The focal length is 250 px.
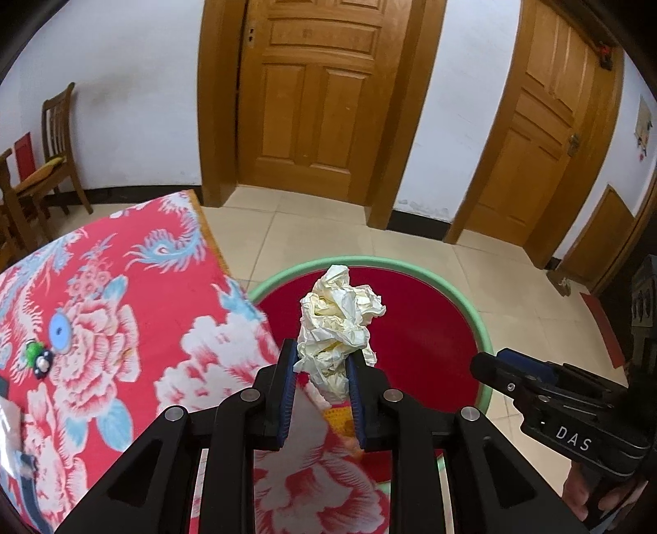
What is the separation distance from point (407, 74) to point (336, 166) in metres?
0.650

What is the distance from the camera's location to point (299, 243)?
1119 millimetres

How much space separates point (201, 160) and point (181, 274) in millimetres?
1120

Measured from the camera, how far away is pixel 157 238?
0.234m

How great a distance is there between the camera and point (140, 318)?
167 mm

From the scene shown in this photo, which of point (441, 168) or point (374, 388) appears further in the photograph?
point (441, 168)

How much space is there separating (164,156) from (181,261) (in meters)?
1.251

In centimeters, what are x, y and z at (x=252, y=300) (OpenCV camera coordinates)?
(-6.7, 1.8, 23.7)

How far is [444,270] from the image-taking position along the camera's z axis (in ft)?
3.761

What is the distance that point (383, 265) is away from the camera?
11.23 inches

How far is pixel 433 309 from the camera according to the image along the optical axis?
0.269 metres

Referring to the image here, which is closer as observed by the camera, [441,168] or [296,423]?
[296,423]

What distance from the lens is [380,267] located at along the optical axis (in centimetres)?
28.6

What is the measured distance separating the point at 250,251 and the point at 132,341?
36.58 inches

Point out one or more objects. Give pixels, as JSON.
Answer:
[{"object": "small green-and-black toy", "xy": [39, 358]}]

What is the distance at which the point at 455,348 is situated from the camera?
239mm

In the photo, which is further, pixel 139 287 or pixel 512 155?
pixel 512 155

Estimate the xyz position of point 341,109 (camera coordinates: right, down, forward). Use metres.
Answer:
(0.090, -0.855, 1.058)
